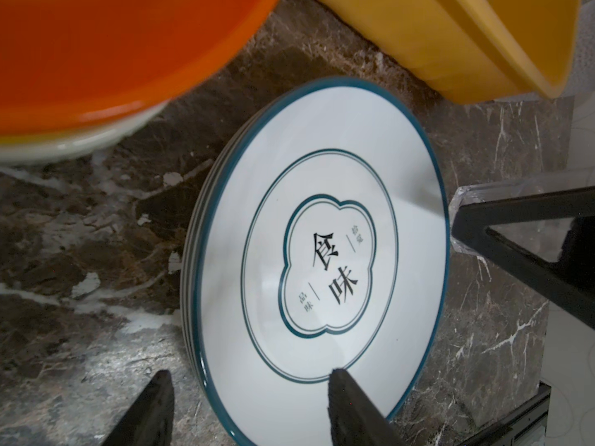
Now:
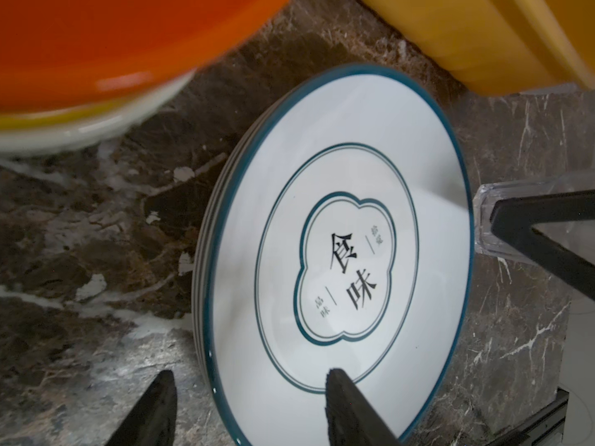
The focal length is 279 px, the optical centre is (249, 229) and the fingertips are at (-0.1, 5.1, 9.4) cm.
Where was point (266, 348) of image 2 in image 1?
[252, 341]
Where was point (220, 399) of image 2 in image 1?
[211, 392]
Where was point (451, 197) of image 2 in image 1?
[427, 199]
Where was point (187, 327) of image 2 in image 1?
[177, 322]
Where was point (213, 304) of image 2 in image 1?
[201, 301]
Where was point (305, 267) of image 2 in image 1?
[288, 265]
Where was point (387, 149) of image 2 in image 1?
[366, 155]
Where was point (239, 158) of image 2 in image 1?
[223, 164]
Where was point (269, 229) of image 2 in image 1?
[254, 229]
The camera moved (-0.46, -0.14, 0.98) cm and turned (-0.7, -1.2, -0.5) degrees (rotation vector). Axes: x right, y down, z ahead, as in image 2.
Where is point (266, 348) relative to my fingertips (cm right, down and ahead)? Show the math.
In image 1: (252, 341)
Lens distortion: small
Corrected for the turn = (252, 341) rotated by (0.7, 1.2, 0.5) degrees = (257, 337)
Disparity in y = 337 - 348 = -11 px
Pixels from centre = 337 - 229 = 108 px
Depth = (focal length * move down - pixels from centre * move ahead) / disparity = (279 * (-0.14) - 108 * 0.98) / (-11) = (-39.06 - 105.84) / (-11) = -144.9 / (-11) = 13.2 cm
Right of the camera: about 0.8 cm
Down from the camera: about 5.3 cm
Offset = (right, down, depth) - fingertips = (0.8, 5.3, 13.2) - (-0.1, 5.1, 9.4) = (0.9, 0.2, 3.8) cm
Between the fingers? no
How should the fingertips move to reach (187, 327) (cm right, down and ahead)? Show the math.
In image 1: (177, 322)
Lens distortion: small
Corrected for the turn = (177, 322) rotated by (0.7, 1.2, 0.5) degrees = (183, 317)
Disparity in y = 317 - 327 = -10 px
Pixels from centre = 317 - 229 = 88 px
Depth = (focal length * move down - pixels from centre * move ahead) / disparity = (279 * (-0.14) - 88 * 0.98) / (-10) = (-39.06 - 86.24) / (-10) = -125.3 / (-10) = 12.5 cm
Right of the camera: about -2.8 cm
Down from the camera: about 4.1 cm
Offset = (right, down, depth) - fingertips = (-2.8, 4.1, 12.5) - (-0.1, 5.1, 9.4) = (-2.7, -1.0, 3.1) cm
Between the fingers? no
